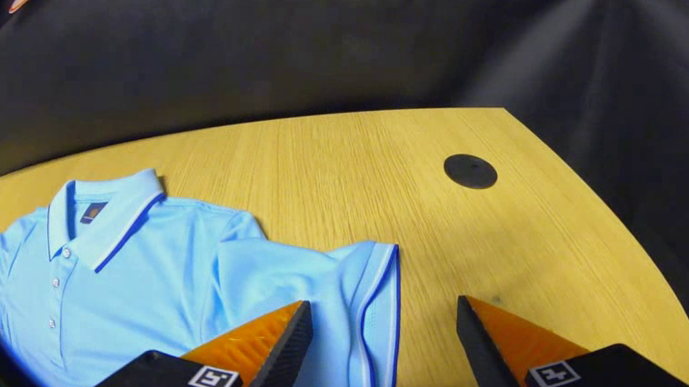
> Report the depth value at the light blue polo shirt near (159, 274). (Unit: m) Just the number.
0.177
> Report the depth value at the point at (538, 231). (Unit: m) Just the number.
0.201
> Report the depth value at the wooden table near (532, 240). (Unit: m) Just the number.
0.195
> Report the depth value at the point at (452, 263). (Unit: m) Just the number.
0.186
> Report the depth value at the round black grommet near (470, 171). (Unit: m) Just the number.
0.263
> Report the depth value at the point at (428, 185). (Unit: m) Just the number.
0.249
